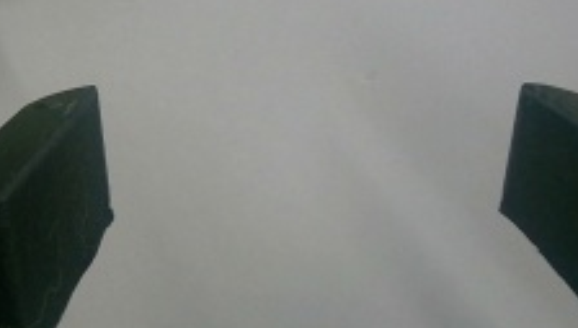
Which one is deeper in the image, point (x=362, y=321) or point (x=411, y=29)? Point (x=411, y=29)
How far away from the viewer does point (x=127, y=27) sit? 9.8 inches
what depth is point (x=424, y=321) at 6.9 inches
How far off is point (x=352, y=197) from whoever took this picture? 7.7 inches
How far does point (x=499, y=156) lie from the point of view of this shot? 7.3 inches
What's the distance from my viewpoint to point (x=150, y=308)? 7.8 inches
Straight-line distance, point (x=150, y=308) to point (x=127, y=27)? 5.0 inches
